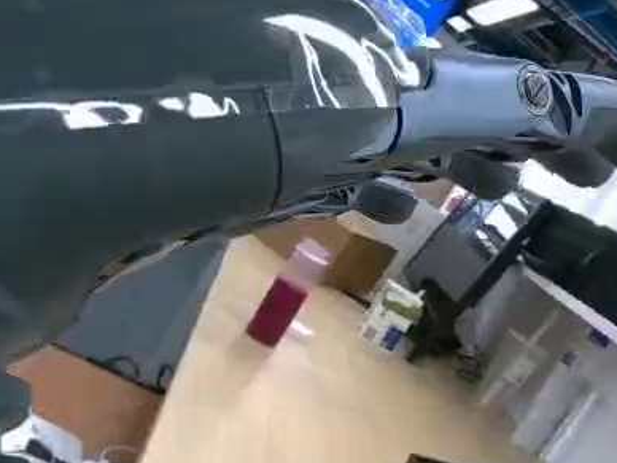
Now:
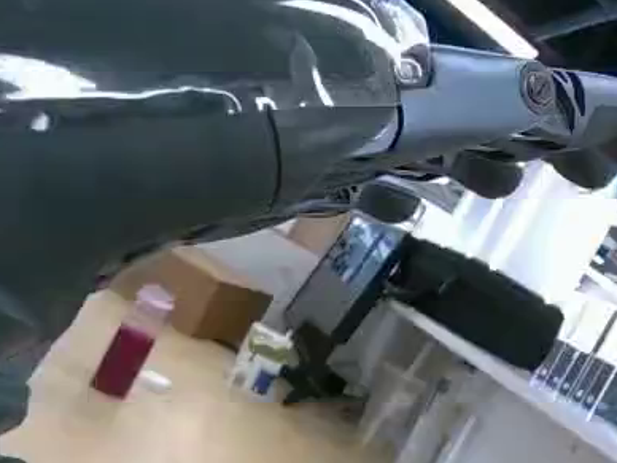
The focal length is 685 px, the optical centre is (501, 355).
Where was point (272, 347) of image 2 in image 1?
[404, 304]
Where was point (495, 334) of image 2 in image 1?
out of view
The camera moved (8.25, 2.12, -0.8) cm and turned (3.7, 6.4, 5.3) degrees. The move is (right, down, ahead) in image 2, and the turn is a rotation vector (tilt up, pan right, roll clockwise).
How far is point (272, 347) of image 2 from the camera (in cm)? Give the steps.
Same point in image 1: (404, 304)
Lens distortion: small
Without the rotation = (404, 304) rotated by (-3.7, -6.4, -5.3) degrees = (322, 361)
Disparity in x = 322 - 272 = 50 px
Pixels from centre = 322 - 501 = -179 px
Depth = (focal length * move right - pixels from centre * move ahead) / disparity = (685 * 8.25 - (-179) * (-0.8)) / 50 = (5651.25 - 143.2) / 50 = 5508.05 / 50 = 110.2 cm
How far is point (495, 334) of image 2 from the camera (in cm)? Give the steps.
Same point in image 1: out of view, so can't triangulate
Depth by eye: about 101.5 cm
